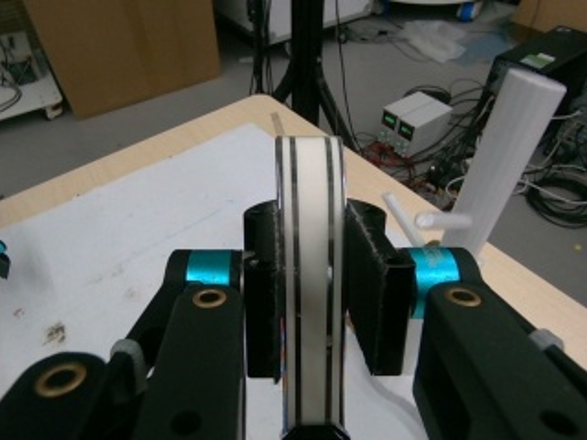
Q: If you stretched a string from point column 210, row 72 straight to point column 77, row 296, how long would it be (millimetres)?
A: ~1833 millimetres
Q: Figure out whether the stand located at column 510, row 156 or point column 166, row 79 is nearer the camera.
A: The stand located at column 510, row 156
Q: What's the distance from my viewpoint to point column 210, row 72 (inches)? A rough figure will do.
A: ~79 inches
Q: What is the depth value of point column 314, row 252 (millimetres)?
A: ~87 millimetres
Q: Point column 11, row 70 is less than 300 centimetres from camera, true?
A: Yep
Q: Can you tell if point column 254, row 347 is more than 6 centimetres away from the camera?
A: Yep
